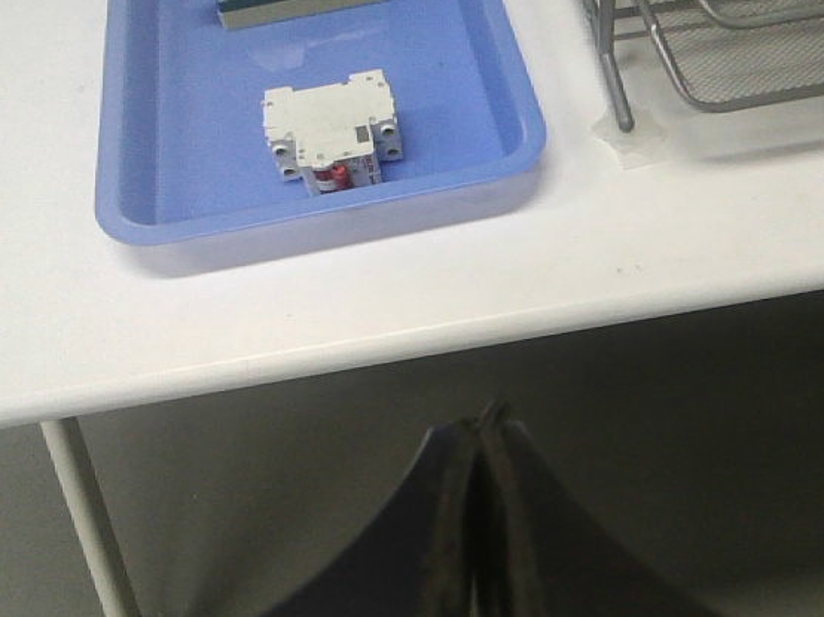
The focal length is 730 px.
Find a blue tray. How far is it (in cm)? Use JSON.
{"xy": [185, 165], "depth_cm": 45.9}
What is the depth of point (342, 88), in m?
0.436
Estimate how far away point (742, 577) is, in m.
1.025
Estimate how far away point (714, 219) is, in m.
0.425
